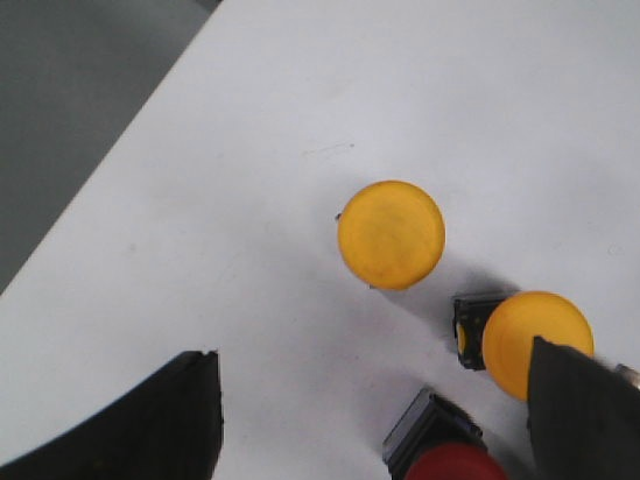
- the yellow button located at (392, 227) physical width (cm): 3.8
